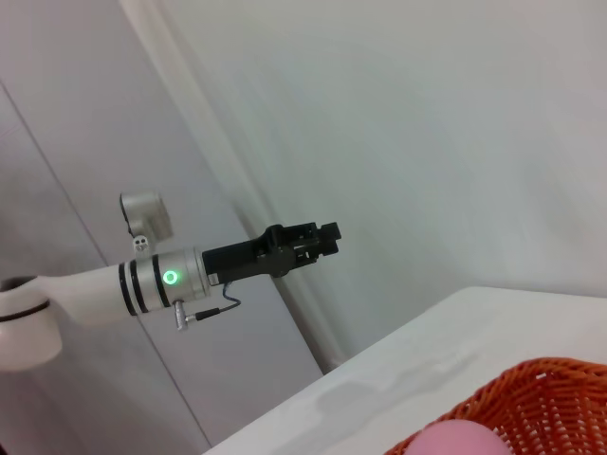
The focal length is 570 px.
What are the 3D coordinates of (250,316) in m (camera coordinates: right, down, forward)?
(-0.180, 0.266, 1.766)

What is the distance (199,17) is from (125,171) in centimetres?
49.2

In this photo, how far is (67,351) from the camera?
168.8cm

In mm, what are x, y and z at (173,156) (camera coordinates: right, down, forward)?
(-393, -211, 1660)

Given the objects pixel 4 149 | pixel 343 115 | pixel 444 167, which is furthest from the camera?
pixel 4 149

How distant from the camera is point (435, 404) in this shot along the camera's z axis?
61.1 cm

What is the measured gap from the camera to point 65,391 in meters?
1.701

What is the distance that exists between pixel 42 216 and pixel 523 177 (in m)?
1.363

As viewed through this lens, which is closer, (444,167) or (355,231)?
(444,167)

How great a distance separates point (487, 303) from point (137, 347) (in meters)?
1.221

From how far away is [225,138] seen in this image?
5.519 feet

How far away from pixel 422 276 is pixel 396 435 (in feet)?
1.560

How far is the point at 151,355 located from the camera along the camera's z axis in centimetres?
172.9

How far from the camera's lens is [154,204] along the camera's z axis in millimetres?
551

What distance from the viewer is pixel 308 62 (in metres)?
1.027

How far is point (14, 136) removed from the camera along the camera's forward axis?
158.1 centimetres

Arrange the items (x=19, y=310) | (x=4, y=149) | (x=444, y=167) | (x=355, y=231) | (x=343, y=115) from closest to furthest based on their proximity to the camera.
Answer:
(x=19, y=310), (x=444, y=167), (x=343, y=115), (x=355, y=231), (x=4, y=149)

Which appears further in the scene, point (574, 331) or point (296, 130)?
point (296, 130)

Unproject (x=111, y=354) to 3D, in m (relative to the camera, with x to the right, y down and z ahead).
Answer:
(-0.584, 0.370, 1.707)

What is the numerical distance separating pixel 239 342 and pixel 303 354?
0.208 m

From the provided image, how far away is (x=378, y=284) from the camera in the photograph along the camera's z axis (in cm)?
122.3

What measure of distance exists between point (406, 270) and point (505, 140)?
0.431 meters

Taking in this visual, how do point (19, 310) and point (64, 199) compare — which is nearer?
point (19, 310)
